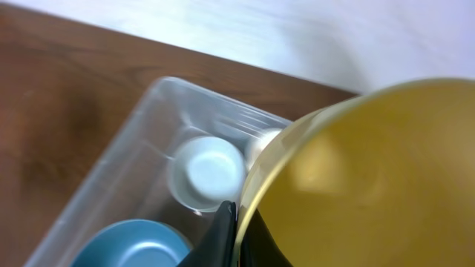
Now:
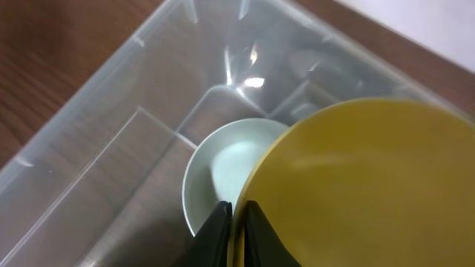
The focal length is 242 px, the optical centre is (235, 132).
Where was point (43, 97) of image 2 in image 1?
[94, 152]
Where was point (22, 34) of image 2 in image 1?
[81, 122]
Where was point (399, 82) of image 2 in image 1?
[243, 109]
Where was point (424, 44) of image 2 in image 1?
[307, 81]
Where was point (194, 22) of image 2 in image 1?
[164, 100]
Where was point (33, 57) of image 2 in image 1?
[87, 132]
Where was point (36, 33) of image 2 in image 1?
[88, 120]
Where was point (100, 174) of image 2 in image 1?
[130, 176]
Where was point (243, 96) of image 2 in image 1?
[202, 131]
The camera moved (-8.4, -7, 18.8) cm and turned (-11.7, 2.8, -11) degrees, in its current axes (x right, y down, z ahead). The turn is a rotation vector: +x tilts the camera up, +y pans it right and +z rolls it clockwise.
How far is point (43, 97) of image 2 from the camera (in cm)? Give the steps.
In image 1: (94, 152)
Lens distortion: small
Without the rotation = (94, 152) rotated by (11.7, -2.8, 11) degrees = (79, 73)
Parallax in x = 79 - 43 = 36 px
Pixels from centre = 79 - 235 = -156 px
Depth = (focal length * move right - pixels from centre * move ahead) / parallax = (242 * (-8.4) - (-156) * 18.8) / 36 = (-2032.8 - (-2932.8)) / 36 = 900 / 36 = 25.0 cm
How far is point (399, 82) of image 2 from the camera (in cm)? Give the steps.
In image 1: (243, 109)
Lens distortion: small
Without the rotation = (243, 109) rotated by (11.7, -2.8, 11) degrees = (241, 59)
Parallax in x = 241 - 399 = -158 px
Pixels from centre = 241 - 235 = 6 px
Depth = (focal length * move right - pixels from centre * move ahead) / parallax = (242 * (-8.4) - 6 * 18.8) / (-158) = (-2032.8 - 112.8) / (-158) = -2145.6 / (-158) = 13.6 cm
